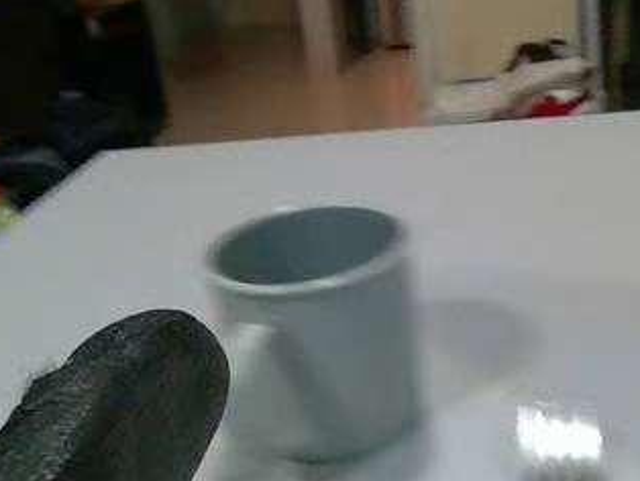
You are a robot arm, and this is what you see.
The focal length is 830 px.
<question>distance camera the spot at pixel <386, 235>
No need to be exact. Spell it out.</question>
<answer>Fourteen inches</answer>
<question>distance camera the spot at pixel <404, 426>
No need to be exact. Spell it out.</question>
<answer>Fourteen inches</answer>
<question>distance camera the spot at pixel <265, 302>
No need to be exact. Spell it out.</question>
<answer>Twelve inches</answer>
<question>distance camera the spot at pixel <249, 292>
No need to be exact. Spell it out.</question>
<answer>Twelve inches</answer>
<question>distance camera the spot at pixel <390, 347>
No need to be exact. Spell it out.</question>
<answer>Thirteen inches</answer>
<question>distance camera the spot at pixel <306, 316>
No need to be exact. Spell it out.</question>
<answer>Twelve inches</answer>
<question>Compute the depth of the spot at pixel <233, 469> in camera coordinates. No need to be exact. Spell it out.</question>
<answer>Fourteen inches</answer>
